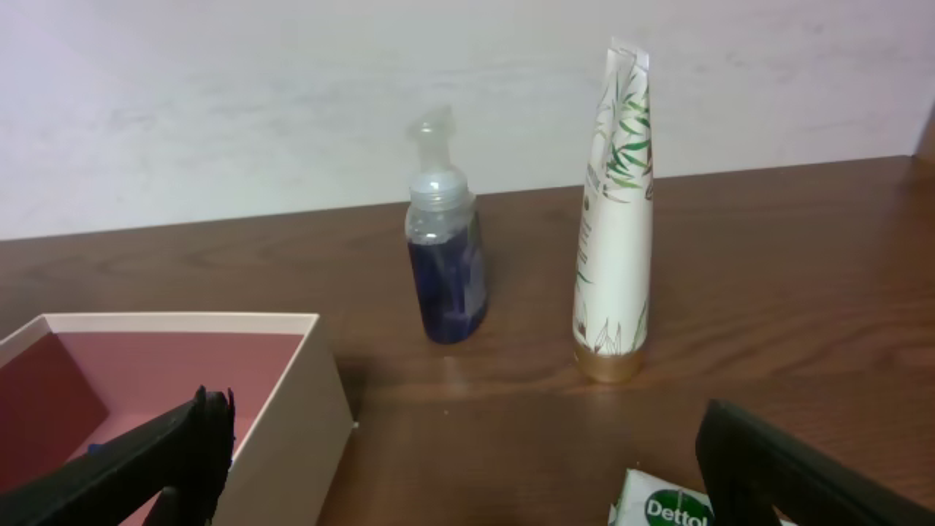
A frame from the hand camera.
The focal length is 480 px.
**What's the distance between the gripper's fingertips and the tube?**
7.7 inches

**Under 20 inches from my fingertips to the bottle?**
yes

